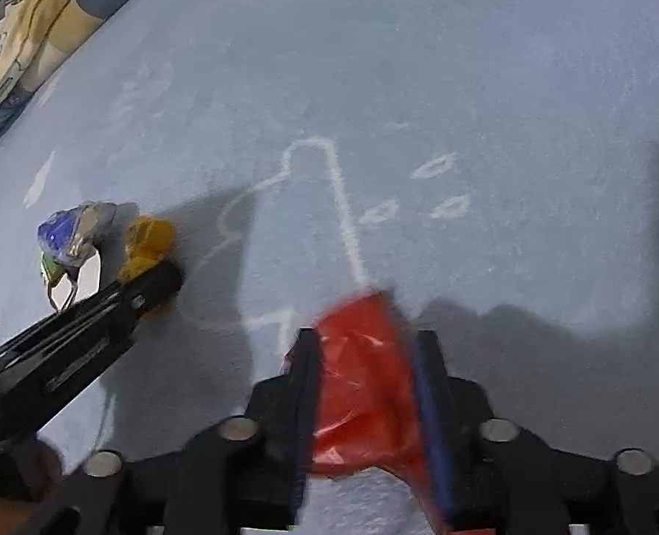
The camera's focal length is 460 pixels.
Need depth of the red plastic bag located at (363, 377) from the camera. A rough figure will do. 5 in
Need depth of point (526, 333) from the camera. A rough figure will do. 5 in
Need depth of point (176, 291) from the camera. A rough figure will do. 10 in
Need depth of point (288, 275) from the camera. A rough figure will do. 8 in
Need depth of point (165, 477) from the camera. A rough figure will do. 3 in
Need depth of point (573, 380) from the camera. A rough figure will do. 5 in
